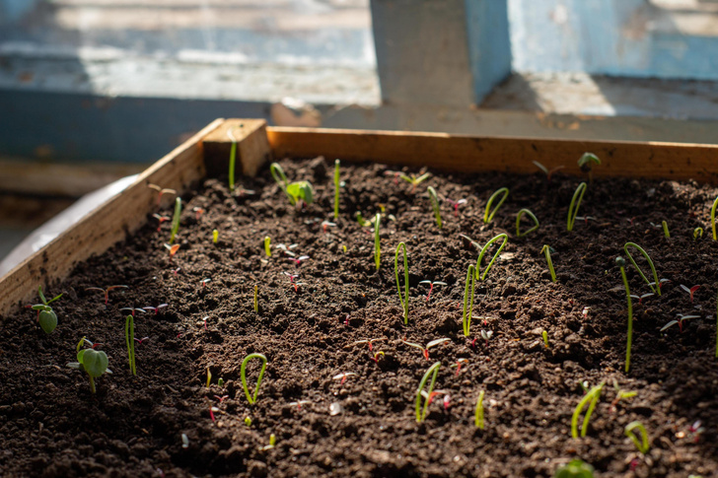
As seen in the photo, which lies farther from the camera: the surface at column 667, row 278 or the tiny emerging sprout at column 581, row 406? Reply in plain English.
Between the surface at column 667, row 278 and the tiny emerging sprout at column 581, row 406, the more distant from the lens is the surface at column 667, row 278.
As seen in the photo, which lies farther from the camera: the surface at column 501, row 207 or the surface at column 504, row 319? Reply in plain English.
Between the surface at column 501, row 207 and the surface at column 504, row 319, the more distant from the lens is the surface at column 501, row 207.
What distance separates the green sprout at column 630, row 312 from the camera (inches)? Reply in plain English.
The distance from the camera to the green sprout at column 630, row 312 is 17 in.
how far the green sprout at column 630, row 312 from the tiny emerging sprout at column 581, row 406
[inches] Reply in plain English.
The direct distance between the green sprout at column 630, row 312 and the tiny emerging sprout at column 581, row 406 works out to 2 in.
